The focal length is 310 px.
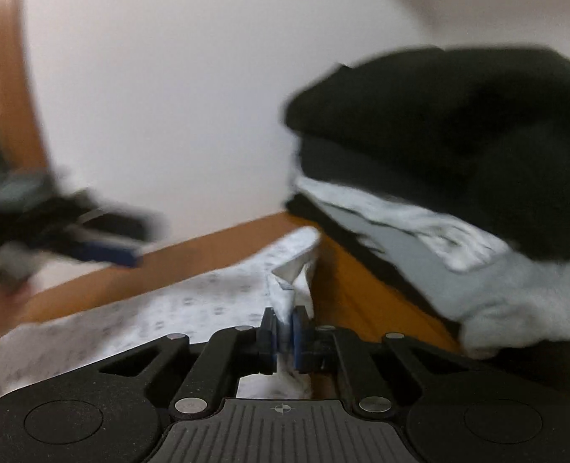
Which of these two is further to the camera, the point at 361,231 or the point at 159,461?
the point at 361,231

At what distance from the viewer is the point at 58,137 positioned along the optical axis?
0.326 m

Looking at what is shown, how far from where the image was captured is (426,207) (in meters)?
0.194

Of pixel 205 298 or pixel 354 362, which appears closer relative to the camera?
pixel 354 362

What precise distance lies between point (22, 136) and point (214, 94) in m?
0.274

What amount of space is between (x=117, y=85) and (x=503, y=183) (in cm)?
41.7

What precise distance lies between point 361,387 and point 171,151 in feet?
1.257

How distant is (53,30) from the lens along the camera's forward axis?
0.270 metres

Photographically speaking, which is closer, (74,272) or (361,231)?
(361,231)

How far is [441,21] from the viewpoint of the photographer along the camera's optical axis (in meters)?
0.385

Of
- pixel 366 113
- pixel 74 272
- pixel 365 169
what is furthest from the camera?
pixel 74 272

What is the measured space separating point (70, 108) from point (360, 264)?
40.0cm

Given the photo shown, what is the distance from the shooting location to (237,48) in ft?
1.178

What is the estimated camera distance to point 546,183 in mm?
116

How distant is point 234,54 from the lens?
14.20 inches

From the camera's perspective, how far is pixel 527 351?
11.2 cm

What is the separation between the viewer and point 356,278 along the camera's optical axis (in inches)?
9.72

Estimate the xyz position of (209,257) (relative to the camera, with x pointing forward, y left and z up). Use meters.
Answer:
(0.354, 0.087, -0.029)

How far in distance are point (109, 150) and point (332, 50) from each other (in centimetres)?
33.3

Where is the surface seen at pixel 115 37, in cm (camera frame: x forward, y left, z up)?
(30.7, 21.8, 25.5)

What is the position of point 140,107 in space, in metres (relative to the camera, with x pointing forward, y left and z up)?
(0.350, 0.184, 0.161)

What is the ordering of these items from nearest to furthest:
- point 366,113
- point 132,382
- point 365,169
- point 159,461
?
point 159,461, point 132,382, point 366,113, point 365,169

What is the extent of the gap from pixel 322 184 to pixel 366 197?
0.081m
